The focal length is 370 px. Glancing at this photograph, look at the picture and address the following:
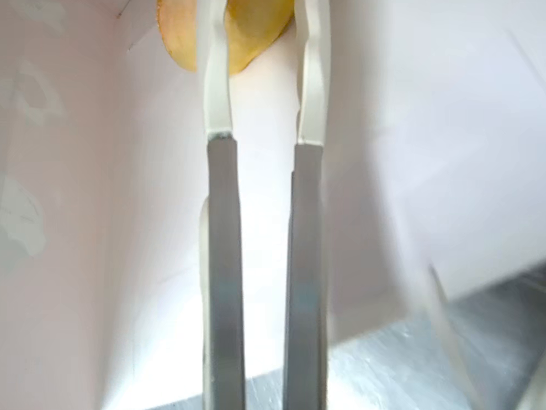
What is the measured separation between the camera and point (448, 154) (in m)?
0.087

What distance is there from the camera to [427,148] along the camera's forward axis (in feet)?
0.297

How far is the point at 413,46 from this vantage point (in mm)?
99

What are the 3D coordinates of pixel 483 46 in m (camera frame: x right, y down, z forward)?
(0.047, -0.033, 0.087)

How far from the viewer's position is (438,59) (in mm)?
94

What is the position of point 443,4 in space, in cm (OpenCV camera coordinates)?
(4.1, -4.5, 9.6)

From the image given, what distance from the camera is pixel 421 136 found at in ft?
0.303

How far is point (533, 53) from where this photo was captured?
0.262 feet

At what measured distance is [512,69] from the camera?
3.23 inches

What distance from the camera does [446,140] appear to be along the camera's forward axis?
0.088 m

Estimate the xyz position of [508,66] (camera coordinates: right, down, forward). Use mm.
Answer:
(50, -27, 83)

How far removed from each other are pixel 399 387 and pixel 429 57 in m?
0.122

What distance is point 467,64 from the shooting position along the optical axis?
0.089 metres
